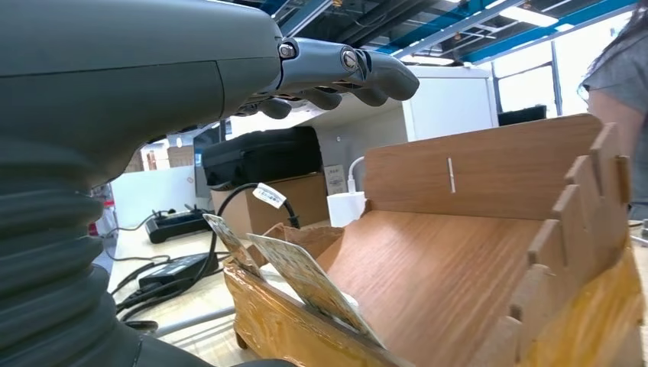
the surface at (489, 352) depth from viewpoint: 94mm
